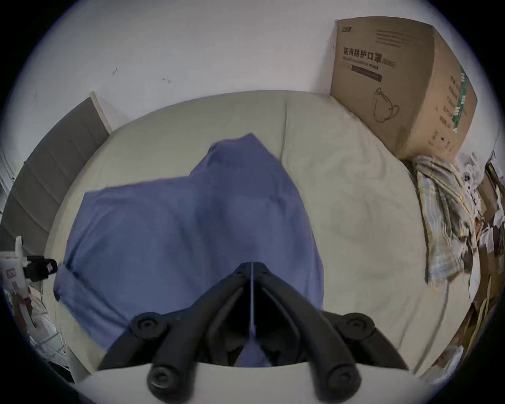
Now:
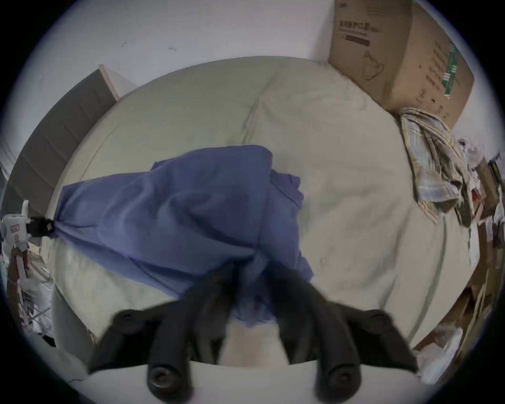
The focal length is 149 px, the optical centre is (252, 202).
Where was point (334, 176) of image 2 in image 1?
[362, 295]
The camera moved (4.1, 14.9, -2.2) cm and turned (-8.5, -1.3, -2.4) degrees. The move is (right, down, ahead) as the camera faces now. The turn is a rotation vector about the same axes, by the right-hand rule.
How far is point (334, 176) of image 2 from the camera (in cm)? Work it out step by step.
Match in image 1: (362, 295)
Lens distortion: too large to triangulate
Depth ≈ 18.2 cm
